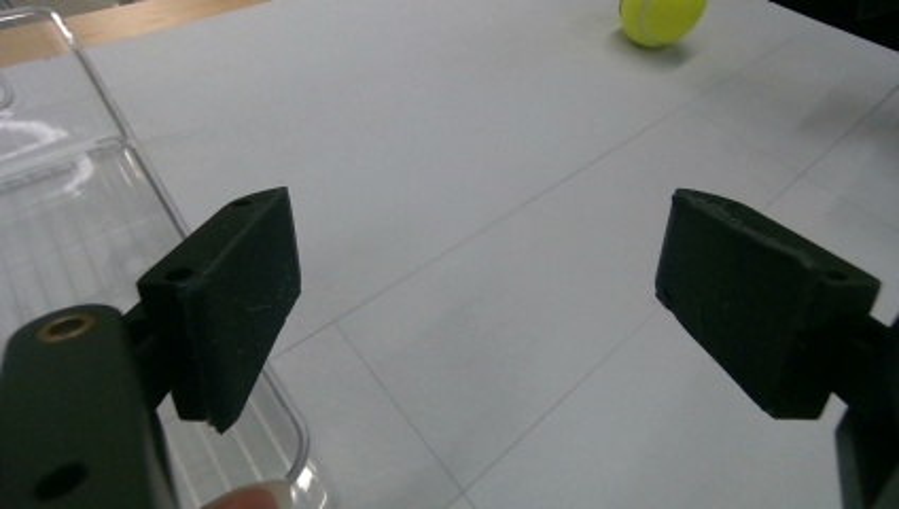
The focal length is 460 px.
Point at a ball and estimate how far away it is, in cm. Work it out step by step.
Location: (664, 20)
Edges: (620, 24), (696, 24)
Span in pixels = 696 - 620 = 76 px
Real span: about 5.8 cm
Depth = focal length * real span / span in pixels = 460 * 5.8 / 76 = 35.1 cm
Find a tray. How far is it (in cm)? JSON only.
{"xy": [64, 213], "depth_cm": 23.8}
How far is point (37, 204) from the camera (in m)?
0.240
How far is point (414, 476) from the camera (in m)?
0.176
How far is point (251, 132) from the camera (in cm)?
28.7
